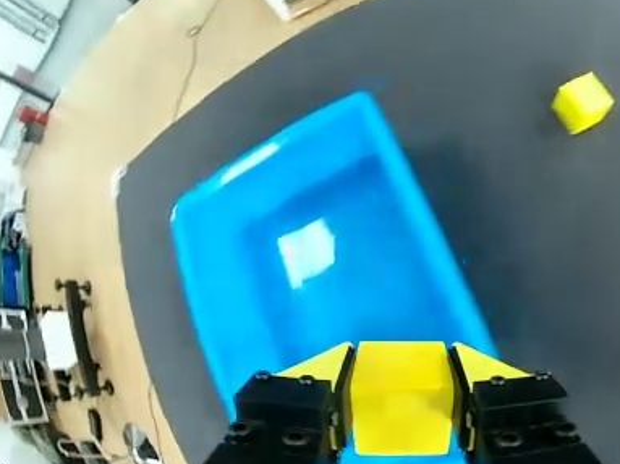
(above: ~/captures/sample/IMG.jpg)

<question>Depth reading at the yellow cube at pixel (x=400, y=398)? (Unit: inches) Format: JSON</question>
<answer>{"estimate_in": 3.6}</answer>
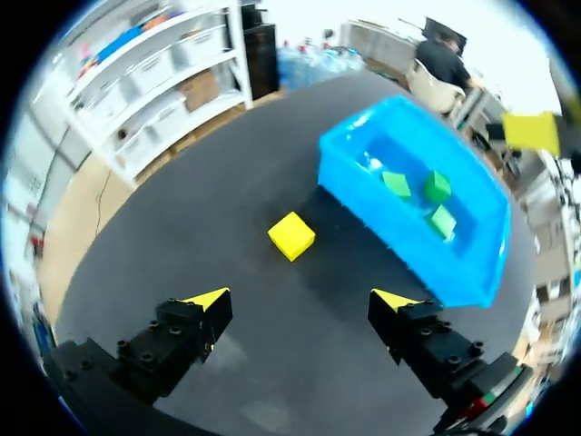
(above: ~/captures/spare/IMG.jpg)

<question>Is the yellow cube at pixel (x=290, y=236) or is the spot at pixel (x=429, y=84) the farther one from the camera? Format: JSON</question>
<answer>{"estimate": "spot at pixel (x=429, y=84)"}</answer>
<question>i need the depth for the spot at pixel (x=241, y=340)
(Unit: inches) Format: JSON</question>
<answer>{"estimate_in": 6.2}</answer>
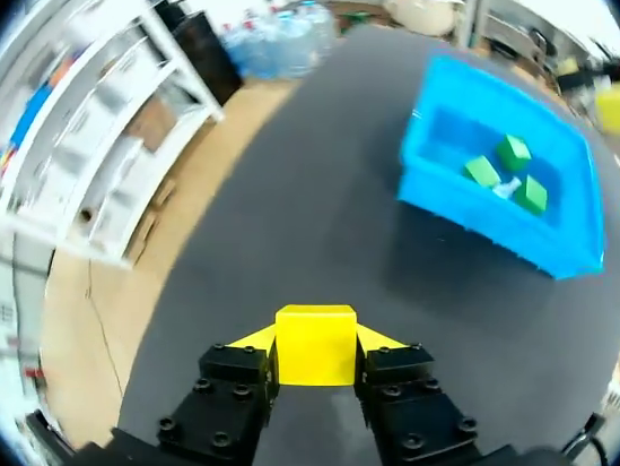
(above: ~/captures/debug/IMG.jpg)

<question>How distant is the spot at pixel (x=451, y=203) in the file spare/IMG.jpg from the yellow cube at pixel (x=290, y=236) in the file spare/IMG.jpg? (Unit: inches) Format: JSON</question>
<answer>{"estimate_in": 9.3}</answer>
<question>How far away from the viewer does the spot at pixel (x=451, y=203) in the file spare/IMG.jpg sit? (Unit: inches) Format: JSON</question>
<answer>{"estimate_in": 8.3}</answer>
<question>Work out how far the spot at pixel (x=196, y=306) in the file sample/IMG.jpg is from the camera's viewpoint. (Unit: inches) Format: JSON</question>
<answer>{"estimate_in": 8.9}</answer>
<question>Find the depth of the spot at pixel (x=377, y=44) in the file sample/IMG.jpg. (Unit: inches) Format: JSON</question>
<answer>{"estimate_in": 10.7}</answer>
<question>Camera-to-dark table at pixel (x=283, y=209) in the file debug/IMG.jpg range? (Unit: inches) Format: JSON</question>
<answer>{"estimate_in": 9.5}</answer>
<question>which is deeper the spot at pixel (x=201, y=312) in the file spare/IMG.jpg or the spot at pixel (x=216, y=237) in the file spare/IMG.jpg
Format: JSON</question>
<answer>{"estimate": "spot at pixel (x=216, y=237) in the file spare/IMG.jpg"}</answer>
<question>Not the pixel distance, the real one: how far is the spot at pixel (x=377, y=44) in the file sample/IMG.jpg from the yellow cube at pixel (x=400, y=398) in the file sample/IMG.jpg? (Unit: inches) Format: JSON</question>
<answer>{"estimate_in": 11.3}</answer>
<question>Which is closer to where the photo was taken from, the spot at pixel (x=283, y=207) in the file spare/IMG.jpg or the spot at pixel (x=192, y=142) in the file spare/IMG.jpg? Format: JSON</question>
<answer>{"estimate": "spot at pixel (x=283, y=207) in the file spare/IMG.jpg"}</answer>
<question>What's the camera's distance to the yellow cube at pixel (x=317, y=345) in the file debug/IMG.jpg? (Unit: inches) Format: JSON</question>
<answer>{"estimate_in": 3.7}</answer>
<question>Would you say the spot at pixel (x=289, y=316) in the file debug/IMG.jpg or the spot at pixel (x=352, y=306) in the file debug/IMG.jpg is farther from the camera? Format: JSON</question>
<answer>{"estimate": "spot at pixel (x=352, y=306) in the file debug/IMG.jpg"}</answer>
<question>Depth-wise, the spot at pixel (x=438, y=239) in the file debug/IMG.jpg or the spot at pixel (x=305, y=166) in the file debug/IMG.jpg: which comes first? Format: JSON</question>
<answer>{"estimate": "spot at pixel (x=438, y=239) in the file debug/IMG.jpg"}</answer>
